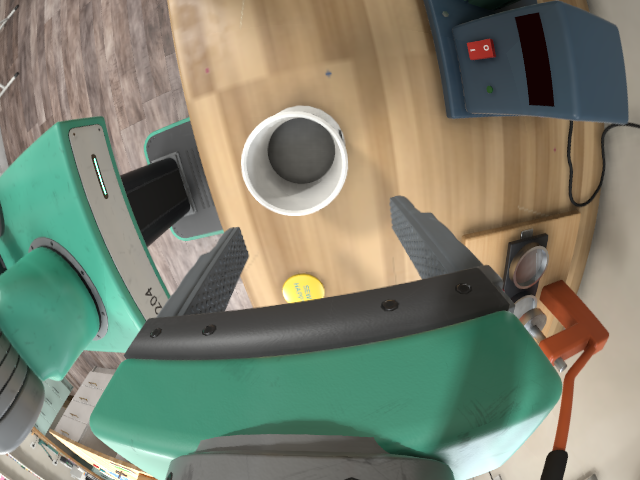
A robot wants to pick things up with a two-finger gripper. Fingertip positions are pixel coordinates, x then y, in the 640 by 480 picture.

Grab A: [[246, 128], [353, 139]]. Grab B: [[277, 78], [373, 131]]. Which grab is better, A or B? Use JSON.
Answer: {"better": "A", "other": "slips"}

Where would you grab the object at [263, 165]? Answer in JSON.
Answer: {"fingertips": [[264, 131], [337, 169]]}

